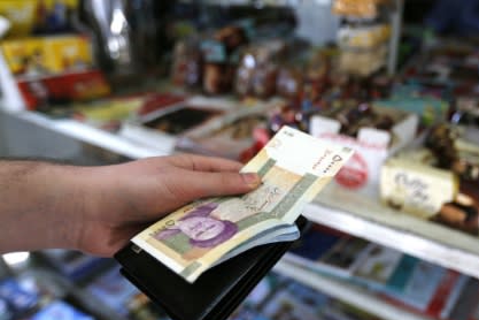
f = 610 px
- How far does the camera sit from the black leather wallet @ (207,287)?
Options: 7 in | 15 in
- 15 in
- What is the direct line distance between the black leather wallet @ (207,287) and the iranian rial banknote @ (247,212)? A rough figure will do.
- 2 in
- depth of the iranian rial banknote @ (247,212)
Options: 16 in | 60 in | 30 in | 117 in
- 16 in
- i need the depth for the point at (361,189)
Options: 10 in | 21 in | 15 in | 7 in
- 21 in
